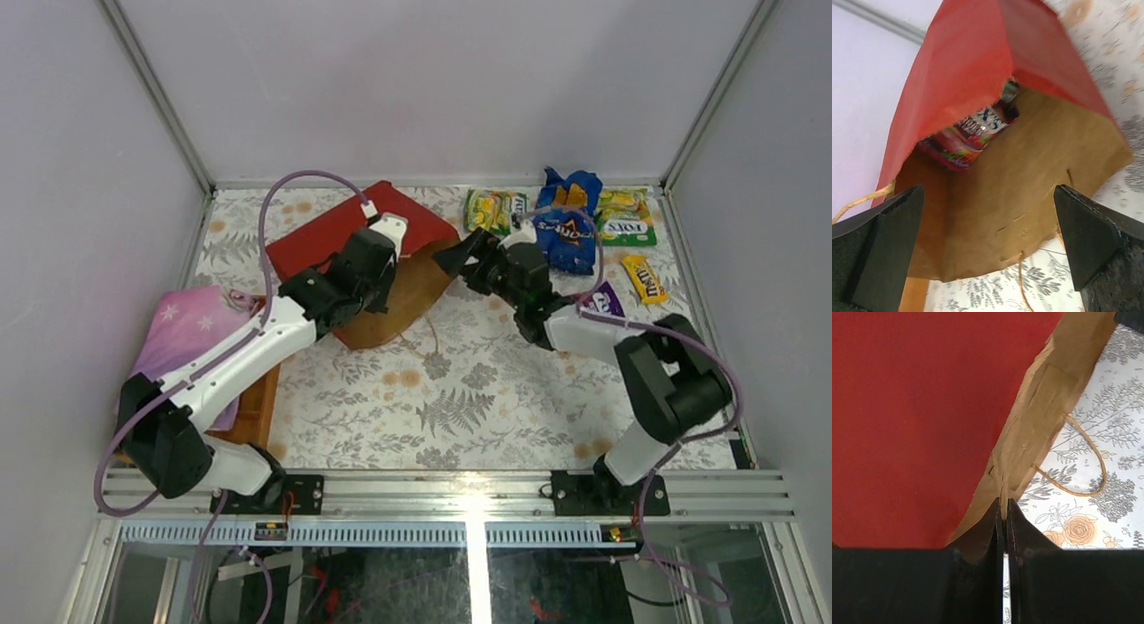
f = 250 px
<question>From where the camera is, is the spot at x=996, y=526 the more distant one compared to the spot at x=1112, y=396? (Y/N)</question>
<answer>N</answer>
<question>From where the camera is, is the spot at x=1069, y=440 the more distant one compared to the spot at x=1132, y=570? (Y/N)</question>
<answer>Y</answer>
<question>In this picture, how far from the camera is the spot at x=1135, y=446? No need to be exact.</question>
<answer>30 cm</answer>
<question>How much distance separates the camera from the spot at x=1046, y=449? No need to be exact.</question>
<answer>32 cm</answer>
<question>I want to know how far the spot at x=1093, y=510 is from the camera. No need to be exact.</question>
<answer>31 cm</answer>
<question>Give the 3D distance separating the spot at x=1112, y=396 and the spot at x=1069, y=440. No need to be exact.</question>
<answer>8 cm</answer>
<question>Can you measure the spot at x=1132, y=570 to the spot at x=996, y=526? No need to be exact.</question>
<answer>7 cm</answer>
